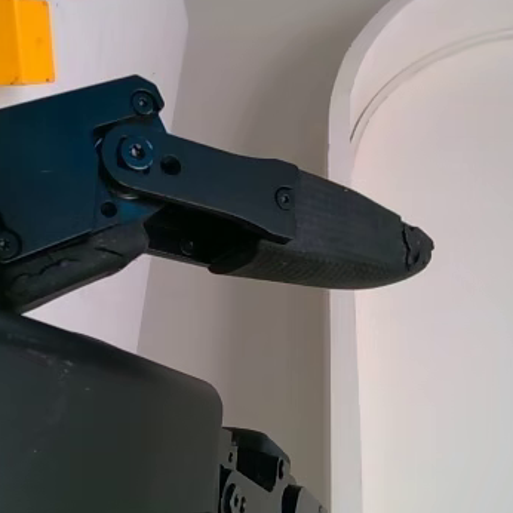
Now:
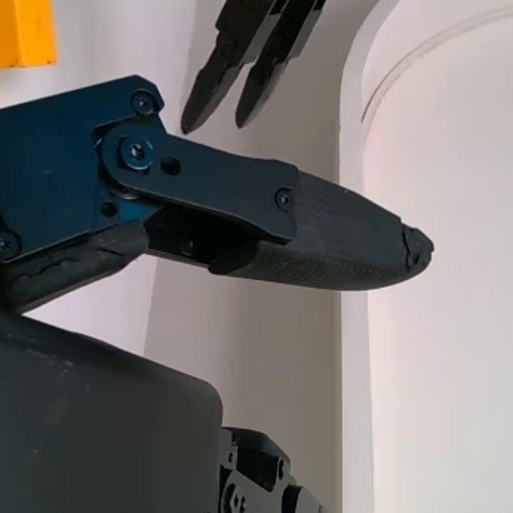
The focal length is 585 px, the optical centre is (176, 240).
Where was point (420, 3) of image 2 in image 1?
[406, 26]
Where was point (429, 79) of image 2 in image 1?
[416, 99]
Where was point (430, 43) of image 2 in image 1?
[417, 64]
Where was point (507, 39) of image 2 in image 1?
[492, 60]
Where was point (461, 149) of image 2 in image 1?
[449, 166]
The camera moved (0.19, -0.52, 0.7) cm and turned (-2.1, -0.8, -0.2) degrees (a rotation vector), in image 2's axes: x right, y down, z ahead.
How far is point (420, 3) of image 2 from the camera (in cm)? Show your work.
Match in image 1: (406, 26)
Lens distortion: small
Corrected for the turn = (406, 26) rotated by (2.1, 0.8, 0.2) degrees = (420, 1)
Shift in y = 1 - 3 = -2 px, too small to triangulate
Estimated depth: about 72.0 cm
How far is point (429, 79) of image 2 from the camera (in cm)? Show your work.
Match in image 1: (416, 99)
Lens distortion: small
Corrected for the turn = (416, 99) rotated by (2.1, 0.8, 0.2) degrees = (428, 76)
Shift in y = 76 - 79 = -3 px, too small to triangulate
Estimated depth: about 72.6 cm
